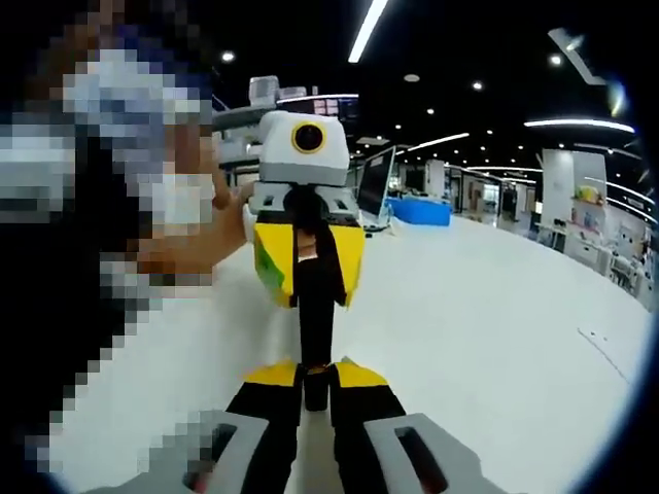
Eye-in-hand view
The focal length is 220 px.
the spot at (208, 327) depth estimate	0.193 meters
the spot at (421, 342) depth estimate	0.175 meters
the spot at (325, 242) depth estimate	0.125 meters
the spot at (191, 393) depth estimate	0.114 meters
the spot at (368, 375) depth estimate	0.089 meters
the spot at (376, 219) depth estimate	0.638 meters
